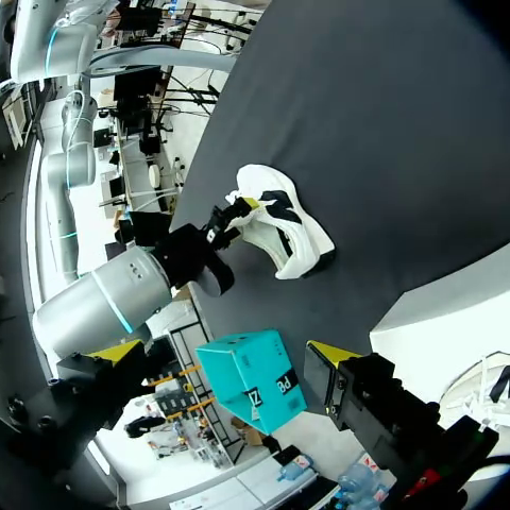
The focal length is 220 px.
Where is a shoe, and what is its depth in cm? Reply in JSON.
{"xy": [277, 225], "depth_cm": 39.0}
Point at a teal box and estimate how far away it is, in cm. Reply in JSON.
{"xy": [250, 372], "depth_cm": 53.5}
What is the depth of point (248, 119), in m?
0.485
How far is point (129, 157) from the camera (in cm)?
373.4
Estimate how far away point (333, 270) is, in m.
0.401
